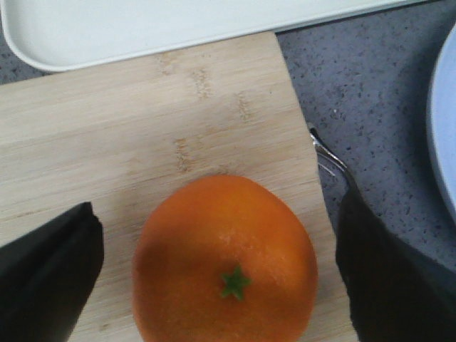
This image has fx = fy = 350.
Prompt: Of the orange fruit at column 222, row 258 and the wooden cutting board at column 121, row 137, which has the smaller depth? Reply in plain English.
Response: The orange fruit is nearer the lens.

